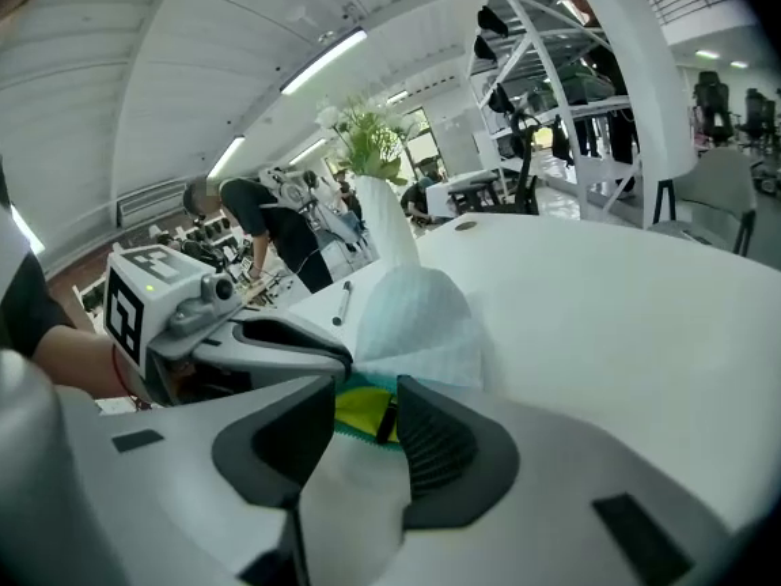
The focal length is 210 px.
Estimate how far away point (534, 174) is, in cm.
111.9
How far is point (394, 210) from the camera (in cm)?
32.8
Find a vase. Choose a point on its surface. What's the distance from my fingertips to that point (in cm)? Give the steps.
Where the fingertips would meet: at (352, 373), depth ≈ 10.7 cm
Vase: at (389, 227), depth ≈ 33.2 cm
Ahead = object depth − fingertip depth = 33.2 − 10.7 = 22.5 cm
Right of the fingertips ≈ 4.7 cm
Down from the fingertips ≈ -13.4 cm
Total distance = √(ahead² + right² + down²) = √(22.5² + 4.7² + (-13.4)²) = 26.6 cm
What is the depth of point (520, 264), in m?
0.270
